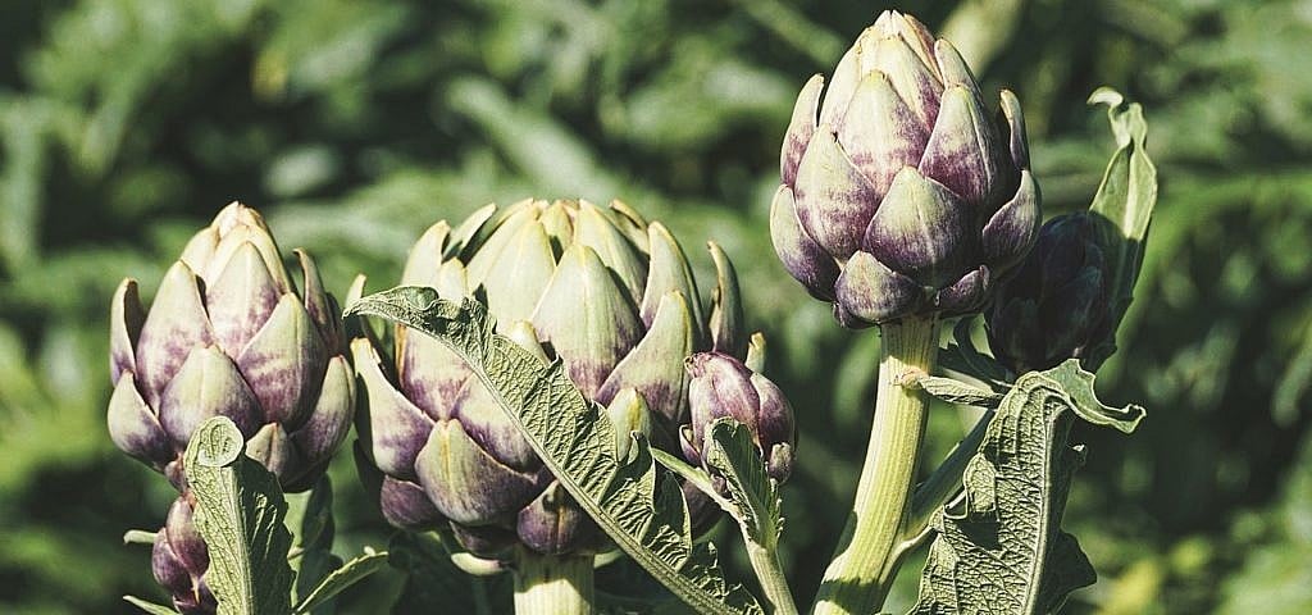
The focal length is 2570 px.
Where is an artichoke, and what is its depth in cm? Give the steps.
Pixel: (549, 314)
Edges: (386, 515), (666, 232)
Size in pixels = √((666 - 386)² + (515 - 232)²) = 398 px
Actual size ≈ 10.9 cm
Distance = focal length · actual size / size in pixels = 2570 · 10.9 / 398 = 70.4 cm
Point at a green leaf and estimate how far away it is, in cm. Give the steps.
Pixel: (1125, 206)
Edges: (1096, 369), (1123, 96)
Size in pixels = √((1123 - 1096)² + (369 - 96)²) = 274 px
Actual size ≈ 8.1 cm
Distance = focal length · actual size / size in pixels = 2570 · 8.1 / 274 = 76.0 cm
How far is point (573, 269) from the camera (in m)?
0.701
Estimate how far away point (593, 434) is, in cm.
67.5
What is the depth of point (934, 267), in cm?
67.4
